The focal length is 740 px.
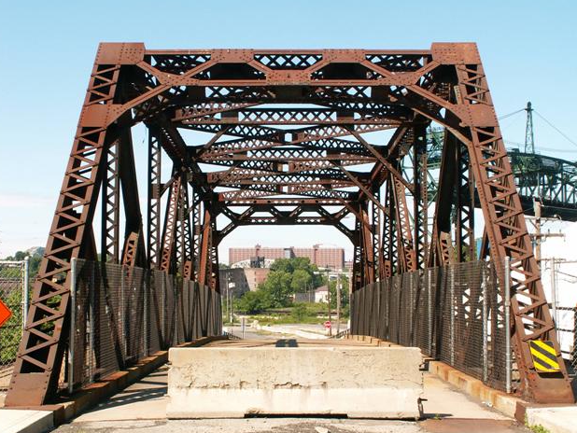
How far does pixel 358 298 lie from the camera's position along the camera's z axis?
3648 cm

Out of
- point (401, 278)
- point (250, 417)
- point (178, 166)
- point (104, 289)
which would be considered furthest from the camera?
point (178, 166)

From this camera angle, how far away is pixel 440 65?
14902mm

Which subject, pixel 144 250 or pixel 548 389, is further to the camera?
pixel 144 250

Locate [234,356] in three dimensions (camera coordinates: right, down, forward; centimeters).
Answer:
(-77, 201, 1072)

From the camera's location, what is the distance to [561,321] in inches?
825

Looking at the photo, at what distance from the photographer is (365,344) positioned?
83.4 ft

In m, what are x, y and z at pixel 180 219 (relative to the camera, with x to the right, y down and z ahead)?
(-3.76, 0.11, 25.94)

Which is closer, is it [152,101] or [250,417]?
[250,417]

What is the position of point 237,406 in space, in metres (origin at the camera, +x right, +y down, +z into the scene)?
(-0.72, 2.70, 10.58)

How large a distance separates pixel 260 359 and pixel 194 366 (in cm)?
95

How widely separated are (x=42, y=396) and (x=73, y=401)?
0.49 m

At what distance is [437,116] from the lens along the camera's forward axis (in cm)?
1546

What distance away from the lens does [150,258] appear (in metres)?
20.6

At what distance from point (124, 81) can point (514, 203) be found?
808cm

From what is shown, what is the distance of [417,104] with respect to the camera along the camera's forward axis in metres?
16.0

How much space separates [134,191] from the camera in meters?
17.8

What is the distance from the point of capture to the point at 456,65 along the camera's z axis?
14723 mm

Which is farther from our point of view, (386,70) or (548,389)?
(386,70)

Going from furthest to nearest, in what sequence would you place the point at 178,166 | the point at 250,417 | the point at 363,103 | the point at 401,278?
1. the point at 178,166
2. the point at 401,278
3. the point at 363,103
4. the point at 250,417

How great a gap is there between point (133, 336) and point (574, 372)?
914 cm

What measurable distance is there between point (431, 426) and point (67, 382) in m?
5.67

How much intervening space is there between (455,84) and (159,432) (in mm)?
9370
